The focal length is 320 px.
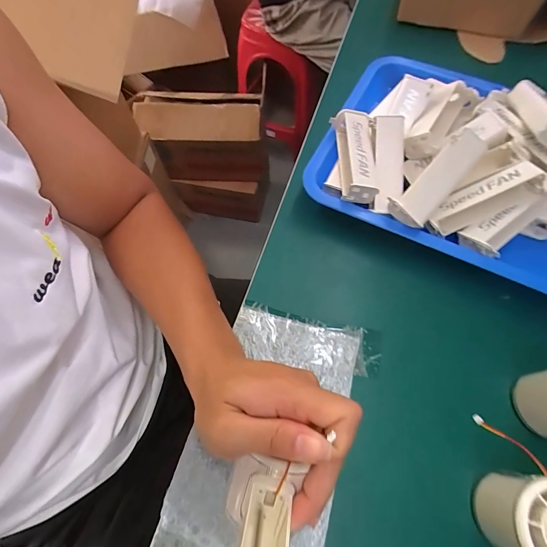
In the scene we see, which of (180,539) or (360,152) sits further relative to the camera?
(360,152)

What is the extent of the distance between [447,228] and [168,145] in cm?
90.6

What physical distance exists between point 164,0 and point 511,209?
4.737 ft

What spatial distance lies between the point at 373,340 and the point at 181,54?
1215 millimetres

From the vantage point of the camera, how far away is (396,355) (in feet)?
0.997

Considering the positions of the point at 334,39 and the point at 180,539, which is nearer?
the point at 180,539

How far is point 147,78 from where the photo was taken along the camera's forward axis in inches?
45.51

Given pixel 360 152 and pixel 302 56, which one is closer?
pixel 360 152

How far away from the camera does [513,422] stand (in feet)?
0.908

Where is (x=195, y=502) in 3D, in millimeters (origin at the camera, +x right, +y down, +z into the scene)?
(-61, 177, 251)

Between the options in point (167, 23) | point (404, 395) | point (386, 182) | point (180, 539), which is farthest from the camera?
point (167, 23)

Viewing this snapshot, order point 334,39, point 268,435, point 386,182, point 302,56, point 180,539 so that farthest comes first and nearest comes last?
point 302,56
point 334,39
point 386,182
point 180,539
point 268,435

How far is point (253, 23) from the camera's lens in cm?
100.1

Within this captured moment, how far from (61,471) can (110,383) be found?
3.04 inches

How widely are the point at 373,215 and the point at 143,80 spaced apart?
1193 millimetres

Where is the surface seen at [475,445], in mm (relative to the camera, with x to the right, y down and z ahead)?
(171, 146, 274)

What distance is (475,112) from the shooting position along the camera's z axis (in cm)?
34.4

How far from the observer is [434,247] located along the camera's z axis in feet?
1.037

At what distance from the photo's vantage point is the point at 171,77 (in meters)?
1.150

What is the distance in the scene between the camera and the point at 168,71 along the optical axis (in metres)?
1.135

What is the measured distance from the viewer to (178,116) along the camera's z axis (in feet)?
3.213

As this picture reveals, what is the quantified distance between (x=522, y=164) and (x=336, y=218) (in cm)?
17.9

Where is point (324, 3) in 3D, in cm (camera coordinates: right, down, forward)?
(13.3, -70.9, 84.8)
